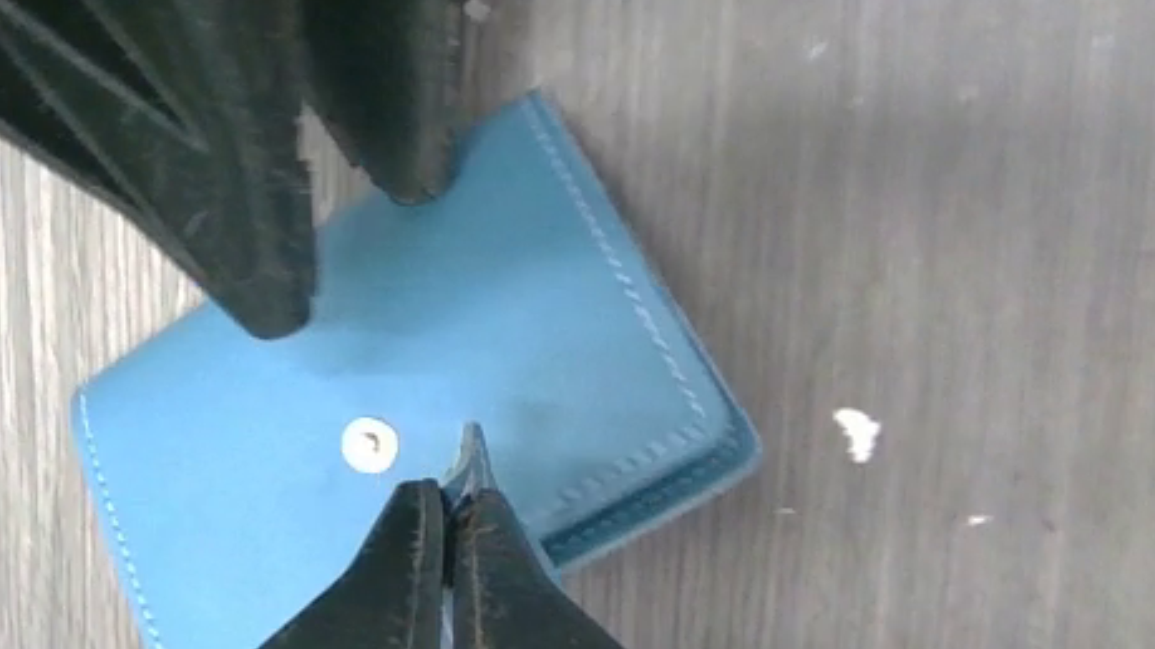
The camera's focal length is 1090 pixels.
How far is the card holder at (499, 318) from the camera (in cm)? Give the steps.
Real span ≈ 10.4 cm
Edges: (131, 599), (652, 274)
Apparent span = √((652 - 131)² + (599 - 274)²) = 614 px
Depth = focal length · real span / apparent span = 1090 · 10.4 / 614 = 18.5 cm
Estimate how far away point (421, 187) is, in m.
0.180
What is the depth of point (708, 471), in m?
0.169
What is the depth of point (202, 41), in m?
0.122
